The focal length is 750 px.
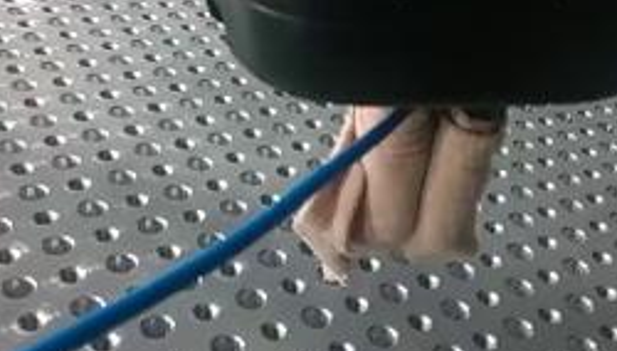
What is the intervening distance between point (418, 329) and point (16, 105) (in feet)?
0.574

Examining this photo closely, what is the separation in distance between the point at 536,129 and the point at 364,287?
15.1 centimetres

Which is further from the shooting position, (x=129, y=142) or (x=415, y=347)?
(x=129, y=142)

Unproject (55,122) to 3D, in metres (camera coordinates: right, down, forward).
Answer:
(-0.094, -0.020, 0.290)

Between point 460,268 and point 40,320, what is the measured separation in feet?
0.428

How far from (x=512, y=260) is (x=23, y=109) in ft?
0.618

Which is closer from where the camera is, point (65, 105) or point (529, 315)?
point (529, 315)

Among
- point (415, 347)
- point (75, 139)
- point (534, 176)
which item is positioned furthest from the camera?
point (534, 176)

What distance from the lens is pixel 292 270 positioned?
0.774 feet

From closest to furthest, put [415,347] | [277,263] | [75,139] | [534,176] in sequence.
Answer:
1. [415,347]
2. [277,263]
3. [75,139]
4. [534,176]

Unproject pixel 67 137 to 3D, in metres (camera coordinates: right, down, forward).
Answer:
(-0.087, -0.014, 0.281)

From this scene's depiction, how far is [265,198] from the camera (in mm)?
269

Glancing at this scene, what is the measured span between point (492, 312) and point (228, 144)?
0.395ft

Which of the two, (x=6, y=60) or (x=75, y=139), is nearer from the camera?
(x=75, y=139)

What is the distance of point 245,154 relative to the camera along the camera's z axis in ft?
0.947

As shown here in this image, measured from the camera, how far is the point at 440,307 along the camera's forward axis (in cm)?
23.1

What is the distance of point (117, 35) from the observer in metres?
0.356

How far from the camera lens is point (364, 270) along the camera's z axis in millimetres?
240

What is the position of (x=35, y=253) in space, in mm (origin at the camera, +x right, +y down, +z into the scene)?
(-80, 23, 228)

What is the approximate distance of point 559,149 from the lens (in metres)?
0.328

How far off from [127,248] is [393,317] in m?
0.084

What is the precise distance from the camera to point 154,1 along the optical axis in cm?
39.8

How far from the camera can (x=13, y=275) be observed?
0.720 ft
